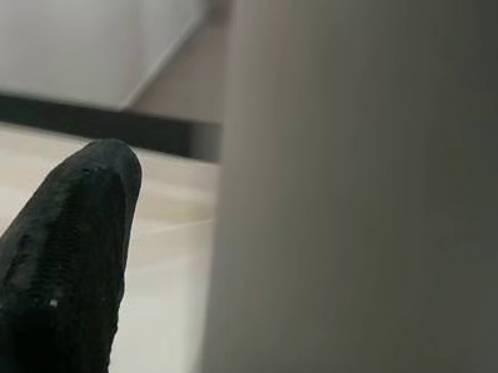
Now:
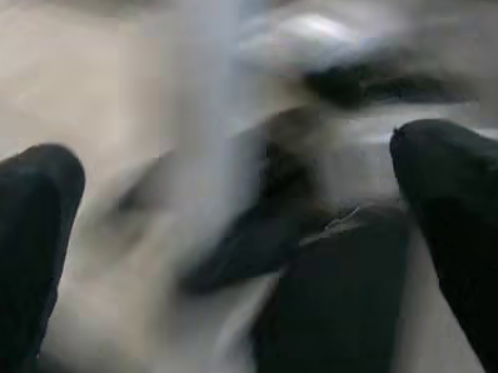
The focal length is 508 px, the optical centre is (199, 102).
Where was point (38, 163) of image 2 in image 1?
on the gripper
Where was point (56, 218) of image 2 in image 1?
on the gripper
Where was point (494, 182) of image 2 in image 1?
on the gripper
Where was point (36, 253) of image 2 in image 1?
on the gripper
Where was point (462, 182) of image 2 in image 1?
on the gripper
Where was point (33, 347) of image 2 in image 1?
on the gripper
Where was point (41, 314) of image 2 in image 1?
on the gripper
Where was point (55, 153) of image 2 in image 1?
on the gripper
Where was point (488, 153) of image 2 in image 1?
on the gripper
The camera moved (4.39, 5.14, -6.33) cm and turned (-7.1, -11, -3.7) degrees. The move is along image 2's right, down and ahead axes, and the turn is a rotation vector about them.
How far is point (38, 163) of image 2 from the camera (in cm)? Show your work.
Match in image 1: it moves with the camera, so can't triangulate
Estimated depth ≈ 8.5 cm
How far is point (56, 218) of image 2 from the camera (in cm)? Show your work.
Match in image 1: it moves with the camera, so can't triangulate
Estimated depth ≈ 8.4 cm
